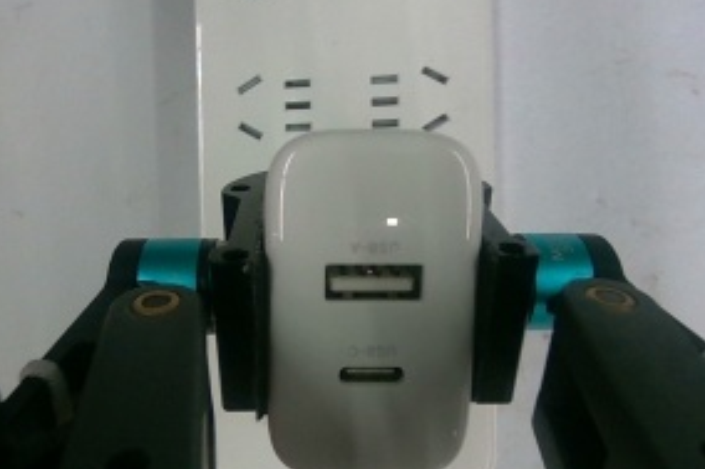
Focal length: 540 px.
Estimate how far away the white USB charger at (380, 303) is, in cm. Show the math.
True size ≈ 2.8 cm
Edges: (271, 303), (472, 303)
Size in the image = 472 − 271 = 201 px
Depth = focal length × true size ÷ size in the image = 540 × 2.8 ÷ 201 = 7.5 cm
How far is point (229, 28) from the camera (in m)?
0.160
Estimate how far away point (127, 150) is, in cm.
19.6
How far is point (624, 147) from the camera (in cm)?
17.6
